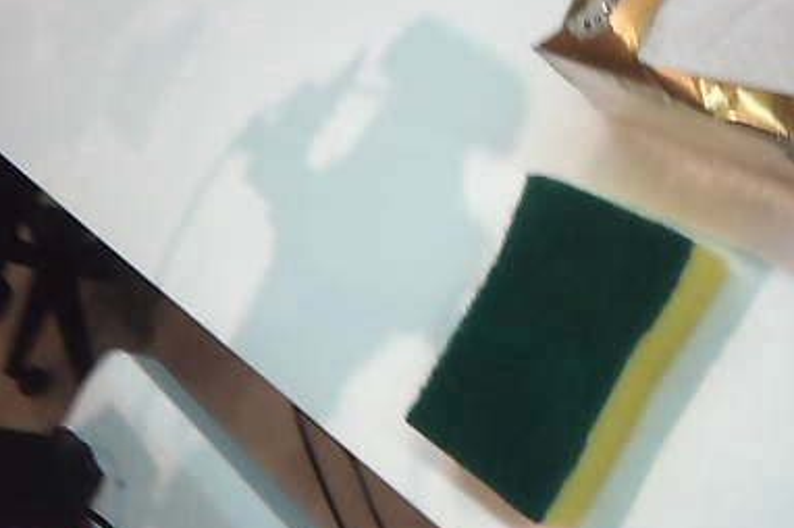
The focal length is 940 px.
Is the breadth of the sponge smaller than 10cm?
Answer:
yes
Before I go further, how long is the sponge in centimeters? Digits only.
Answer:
10.0
